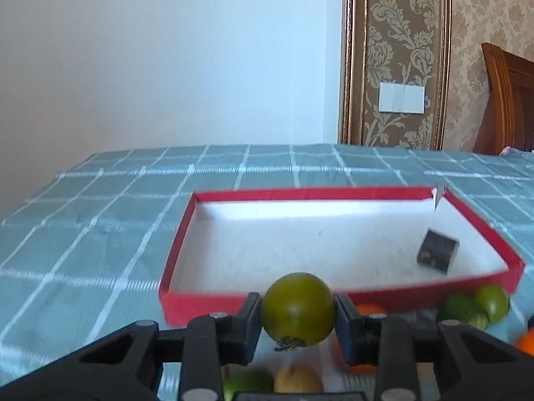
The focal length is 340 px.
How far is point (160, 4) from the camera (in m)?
0.692
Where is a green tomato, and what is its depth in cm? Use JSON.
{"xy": [298, 309], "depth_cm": 13.1}
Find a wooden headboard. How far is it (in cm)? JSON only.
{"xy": [531, 99], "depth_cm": 109.7}
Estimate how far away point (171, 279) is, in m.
0.249
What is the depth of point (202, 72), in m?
0.809
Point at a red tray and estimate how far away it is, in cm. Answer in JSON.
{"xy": [200, 299], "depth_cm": 21.8}
